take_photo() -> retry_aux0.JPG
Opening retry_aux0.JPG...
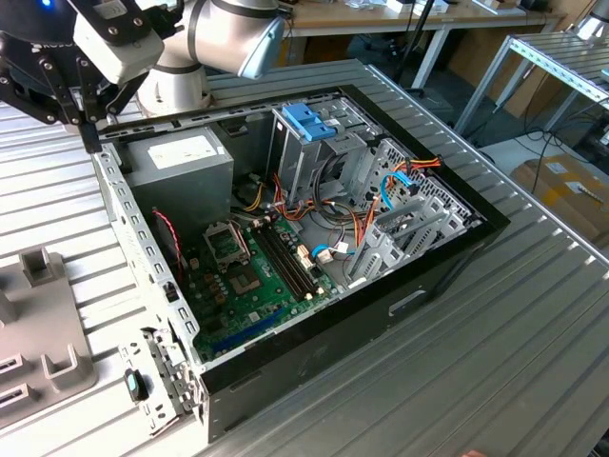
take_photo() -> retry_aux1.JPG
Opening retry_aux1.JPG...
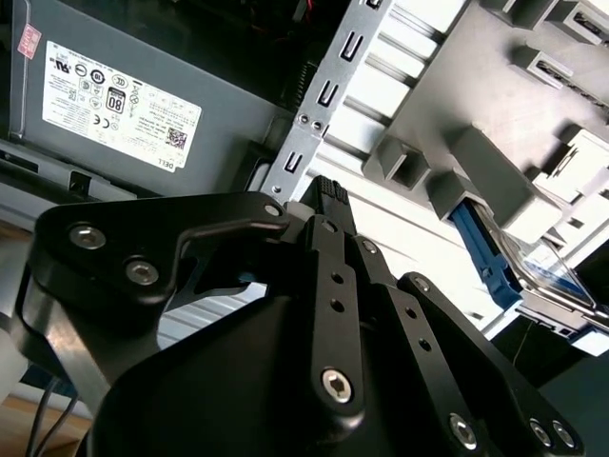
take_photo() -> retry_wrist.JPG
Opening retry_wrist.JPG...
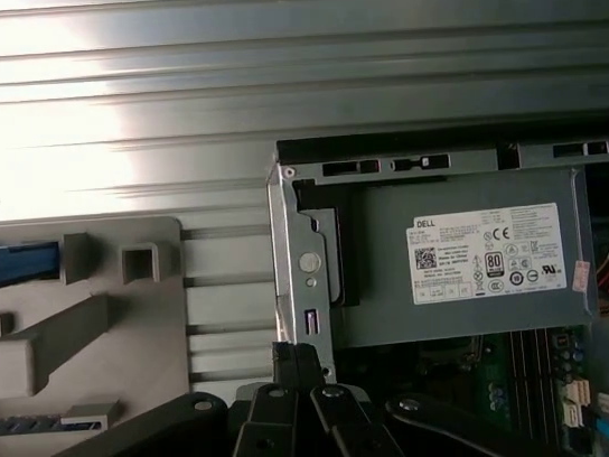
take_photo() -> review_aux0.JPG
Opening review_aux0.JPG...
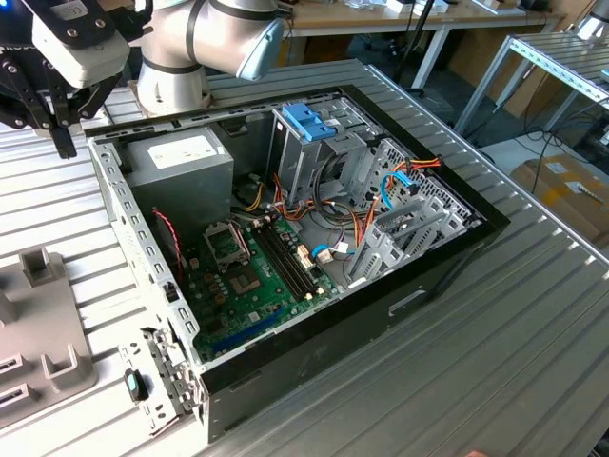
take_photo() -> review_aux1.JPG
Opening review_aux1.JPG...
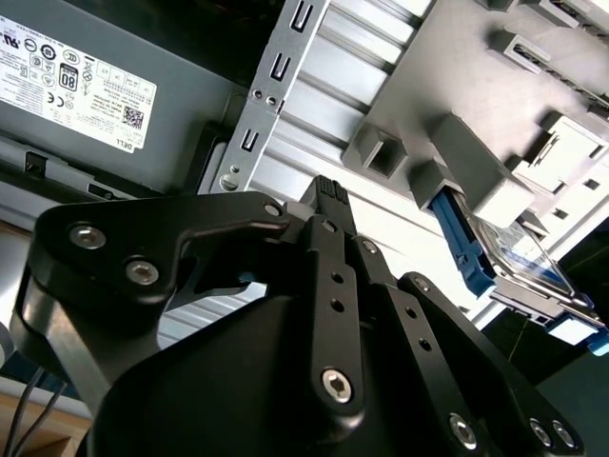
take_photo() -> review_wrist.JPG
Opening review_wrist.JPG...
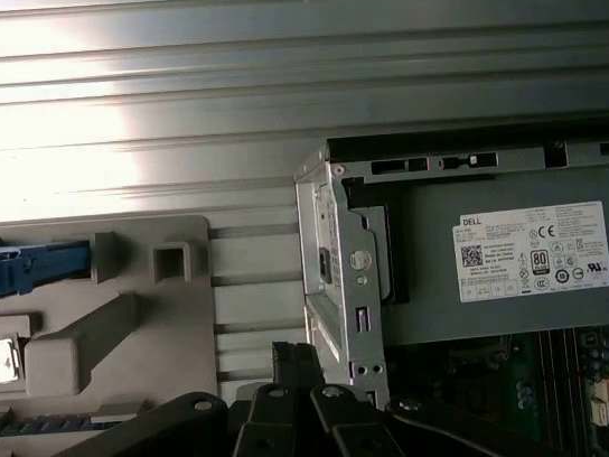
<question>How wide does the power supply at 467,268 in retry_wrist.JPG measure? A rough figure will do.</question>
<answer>8 cm</answer>
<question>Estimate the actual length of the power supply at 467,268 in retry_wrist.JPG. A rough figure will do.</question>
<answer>12 cm</answer>
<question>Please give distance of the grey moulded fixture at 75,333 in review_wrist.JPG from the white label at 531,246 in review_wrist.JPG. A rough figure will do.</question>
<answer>24 cm</answer>
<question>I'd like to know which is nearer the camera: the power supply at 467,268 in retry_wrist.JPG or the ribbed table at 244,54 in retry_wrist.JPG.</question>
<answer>The power supply</answer>
